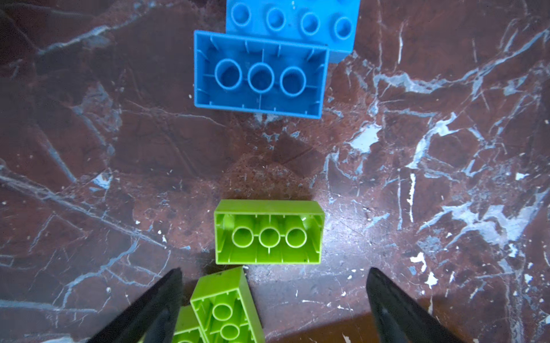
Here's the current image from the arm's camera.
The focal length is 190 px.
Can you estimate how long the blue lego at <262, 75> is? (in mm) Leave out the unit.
63
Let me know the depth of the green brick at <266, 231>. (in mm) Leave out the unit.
120
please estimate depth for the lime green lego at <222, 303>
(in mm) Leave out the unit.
124
